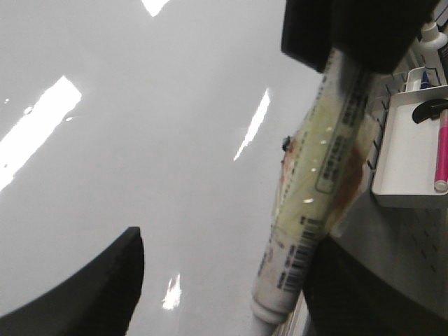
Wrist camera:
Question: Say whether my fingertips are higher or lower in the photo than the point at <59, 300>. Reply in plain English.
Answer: In the photo, the fingertips appear higher than the point at <59, 300>.

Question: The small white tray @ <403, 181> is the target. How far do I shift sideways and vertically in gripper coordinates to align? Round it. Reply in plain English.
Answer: The gripper should go 0.23 m to the right and 0.12 m down.

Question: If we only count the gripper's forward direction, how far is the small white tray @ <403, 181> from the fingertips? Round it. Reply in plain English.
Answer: Something like 0.30 m.

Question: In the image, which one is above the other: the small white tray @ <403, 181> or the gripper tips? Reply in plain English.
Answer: The small white tray @ <403, 181> appears above the gripper tips in the image.

